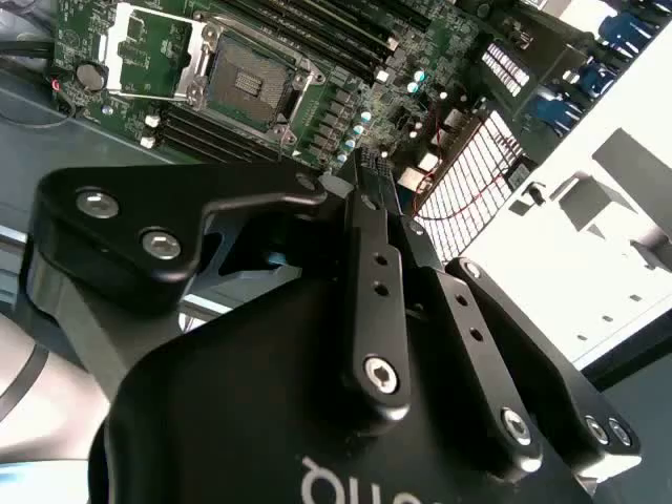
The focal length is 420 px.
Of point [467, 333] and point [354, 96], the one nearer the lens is point [467, 333].
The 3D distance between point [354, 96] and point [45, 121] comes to 24.5 cm.
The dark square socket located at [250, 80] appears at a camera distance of 31.9 cm.
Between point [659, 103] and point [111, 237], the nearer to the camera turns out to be point [111, 237].
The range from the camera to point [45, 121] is 32.6 cm.
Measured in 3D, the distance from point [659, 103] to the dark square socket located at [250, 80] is 32.6 cm.
